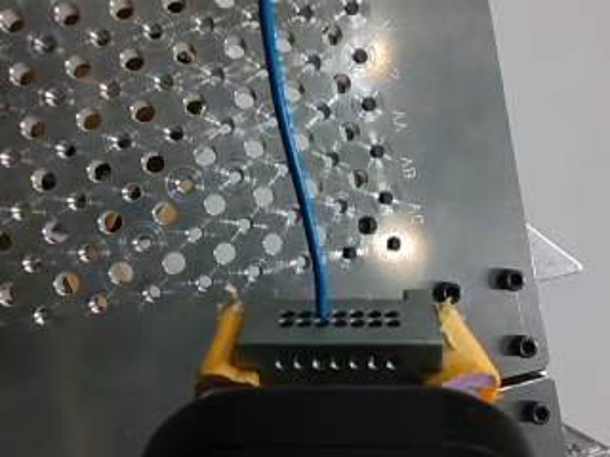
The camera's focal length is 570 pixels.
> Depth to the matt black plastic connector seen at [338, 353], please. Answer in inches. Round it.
5 inches
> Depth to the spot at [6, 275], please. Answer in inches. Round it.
9 inches
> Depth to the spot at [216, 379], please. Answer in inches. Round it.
5 inches
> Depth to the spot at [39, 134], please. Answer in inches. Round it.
9 inches
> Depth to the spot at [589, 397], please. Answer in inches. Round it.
11 inches
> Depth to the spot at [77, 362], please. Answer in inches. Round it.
9 inches
